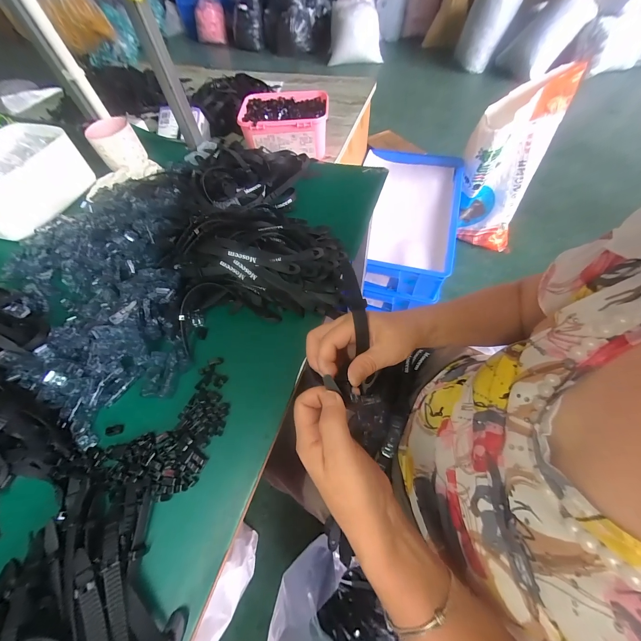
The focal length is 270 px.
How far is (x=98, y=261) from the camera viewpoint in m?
0.446

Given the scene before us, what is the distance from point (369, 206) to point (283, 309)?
0.902 ft

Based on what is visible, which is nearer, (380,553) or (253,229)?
(380,553)

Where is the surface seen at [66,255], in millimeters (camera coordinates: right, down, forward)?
(-433, -110, 462)

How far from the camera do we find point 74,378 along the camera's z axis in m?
0.338

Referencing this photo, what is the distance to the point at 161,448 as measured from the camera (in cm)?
31.0

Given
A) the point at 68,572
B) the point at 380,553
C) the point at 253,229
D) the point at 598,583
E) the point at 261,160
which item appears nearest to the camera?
the point at 598,583

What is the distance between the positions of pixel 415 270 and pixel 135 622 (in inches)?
34.20

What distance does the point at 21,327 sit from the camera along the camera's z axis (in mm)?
394

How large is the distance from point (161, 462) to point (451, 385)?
0.384m

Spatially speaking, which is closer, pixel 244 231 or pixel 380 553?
pixel 380 553

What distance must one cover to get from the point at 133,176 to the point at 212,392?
0.537 m

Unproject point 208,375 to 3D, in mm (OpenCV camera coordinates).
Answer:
(-146, 72, 355)

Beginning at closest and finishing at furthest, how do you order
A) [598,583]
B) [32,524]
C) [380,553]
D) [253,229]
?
1. [598,583]
2. [380,553]
3. [32,524]
4. [253,229]

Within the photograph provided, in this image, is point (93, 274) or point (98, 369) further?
point (93, 274)

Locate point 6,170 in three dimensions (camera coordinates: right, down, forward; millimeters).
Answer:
(-561, -267, 484)

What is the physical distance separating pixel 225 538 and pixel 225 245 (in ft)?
1.155

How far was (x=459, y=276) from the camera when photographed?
1.319 meters

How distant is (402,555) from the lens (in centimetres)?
19.6

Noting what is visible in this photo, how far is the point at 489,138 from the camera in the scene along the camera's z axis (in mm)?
897

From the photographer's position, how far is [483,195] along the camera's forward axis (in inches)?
48.29

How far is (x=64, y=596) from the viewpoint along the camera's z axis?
0.772ft

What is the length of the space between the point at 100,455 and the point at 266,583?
81.4 centimetres
